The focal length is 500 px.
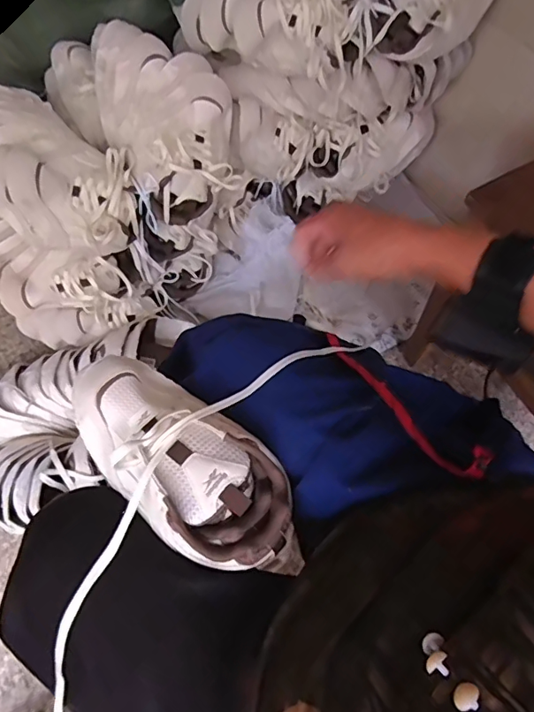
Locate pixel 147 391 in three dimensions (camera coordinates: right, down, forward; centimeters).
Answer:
(-11.1, 3.3, 46.3)

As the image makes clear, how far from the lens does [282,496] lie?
42.9 centimetres

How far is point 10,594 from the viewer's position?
43.1 cm

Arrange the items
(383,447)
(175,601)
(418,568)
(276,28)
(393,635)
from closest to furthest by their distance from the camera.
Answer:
(393,635) → (418,568) → (175,601) → (383,447) → (276,28)

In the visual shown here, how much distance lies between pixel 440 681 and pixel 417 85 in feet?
2.959

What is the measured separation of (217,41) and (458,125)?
496mm

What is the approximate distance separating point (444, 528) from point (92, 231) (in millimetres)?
608

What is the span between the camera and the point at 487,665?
0.200 meters

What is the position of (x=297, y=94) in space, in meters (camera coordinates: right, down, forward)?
(0.050, -0.428, 0.818)

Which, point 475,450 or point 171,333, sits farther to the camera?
point 171,333

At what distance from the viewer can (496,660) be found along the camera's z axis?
0.199 metres

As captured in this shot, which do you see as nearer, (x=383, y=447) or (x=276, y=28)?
(x=383, y=447)

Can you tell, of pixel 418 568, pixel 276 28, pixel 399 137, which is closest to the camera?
pixel 418 568

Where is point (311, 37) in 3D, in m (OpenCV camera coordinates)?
(0.064, -0.455, 0.713)

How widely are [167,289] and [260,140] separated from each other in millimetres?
319

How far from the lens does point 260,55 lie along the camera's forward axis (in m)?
0.738

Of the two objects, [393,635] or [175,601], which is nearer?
[393,635]

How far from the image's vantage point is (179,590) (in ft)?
1.260

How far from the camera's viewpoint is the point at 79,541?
0.399 metres

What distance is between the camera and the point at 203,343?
0.527m

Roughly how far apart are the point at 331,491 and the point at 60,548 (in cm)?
22.5

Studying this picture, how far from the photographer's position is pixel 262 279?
1.001 metres

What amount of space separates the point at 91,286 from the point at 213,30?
0.422 metres
